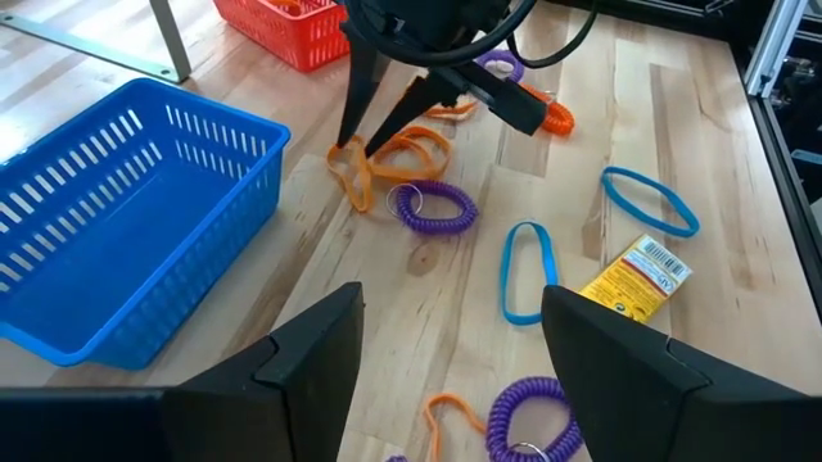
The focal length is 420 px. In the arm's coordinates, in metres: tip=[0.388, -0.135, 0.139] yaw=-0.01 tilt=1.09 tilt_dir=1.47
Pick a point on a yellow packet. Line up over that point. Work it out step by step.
Yellow packet: at (644, 276)
Where the gripper would land: (390, 441)
Gap right in the picture ~ 0.148 m
Gap up in the picture ~ 0.091 m
Picture right, in the arm's axes = (cos(yaw), sin(yaw)) = (cos(-0.01), sin(-0.01)) = (1.000, -0.010)
Picture up, in the arm's axes = (-sin(yaw), cos(yaw)) = (0.010, 1.000)
Move = gap right * picture right + gap up * picture up = 0.148 * (1.000, -0.010) + 0.091 * (0.010, 1.000) = (0.149, 0.090) m
Goal = tip + move = (0.388, -0.135) + (0.149, 0.090) = (0.537, -0.045) m
Length of the move = sqrt(0.149**2 + 0.090**2) = 0.174 m
Lined up already (within 0.02 m)? 0.174 >= 0.02, so no
